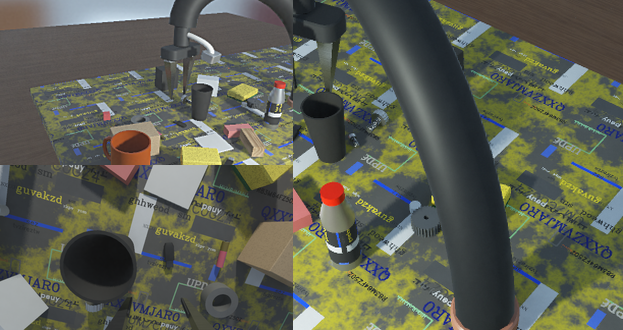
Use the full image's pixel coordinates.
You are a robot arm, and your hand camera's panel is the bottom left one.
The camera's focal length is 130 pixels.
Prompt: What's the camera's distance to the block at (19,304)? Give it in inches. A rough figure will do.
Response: 7

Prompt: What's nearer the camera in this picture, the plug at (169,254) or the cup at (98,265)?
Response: cup

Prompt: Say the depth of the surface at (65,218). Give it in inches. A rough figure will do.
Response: 8

